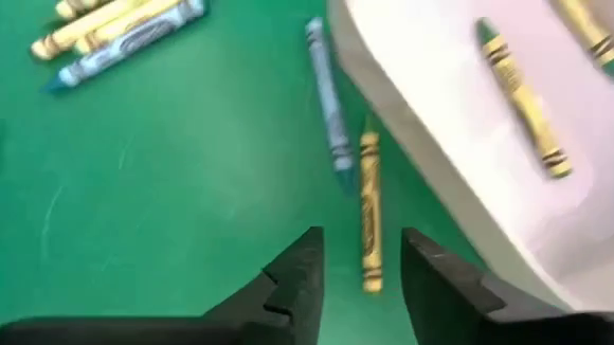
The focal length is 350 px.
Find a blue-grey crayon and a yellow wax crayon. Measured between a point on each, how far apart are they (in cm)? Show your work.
Blue-grey crayon: pixel (329, 105), depth ≈ 17.3 cm
Yellow wax crayon: pixel (369, 210), depth ≈ 17.0 cm
Gap across the image ≈ 5.6 cm
Depth gap = 17.3 - 17.0 = 0.3 cm
Distance = √(gap across the image² + depth gap²) = √(5.6² + 0.3²) = 5.6 cm
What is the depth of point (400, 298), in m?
0.173
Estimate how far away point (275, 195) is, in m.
0.173
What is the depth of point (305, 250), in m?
0.086
